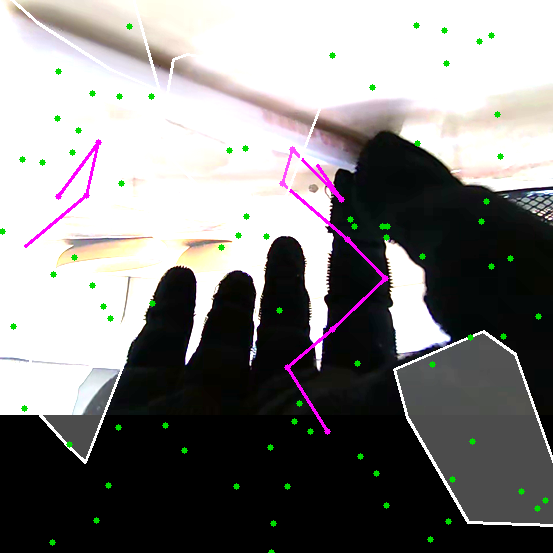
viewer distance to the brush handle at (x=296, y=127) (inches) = 3.1
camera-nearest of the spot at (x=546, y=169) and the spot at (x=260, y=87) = spot at (x=260, y=87)
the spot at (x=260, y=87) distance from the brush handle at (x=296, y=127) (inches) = 0.7
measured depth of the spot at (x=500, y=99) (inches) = 2.7
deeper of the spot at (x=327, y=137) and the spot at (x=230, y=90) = spot at (x=327, y=137)
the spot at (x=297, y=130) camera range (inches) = 3.1
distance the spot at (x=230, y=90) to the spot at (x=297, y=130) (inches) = 0.8
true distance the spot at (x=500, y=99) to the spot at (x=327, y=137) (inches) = 1.6
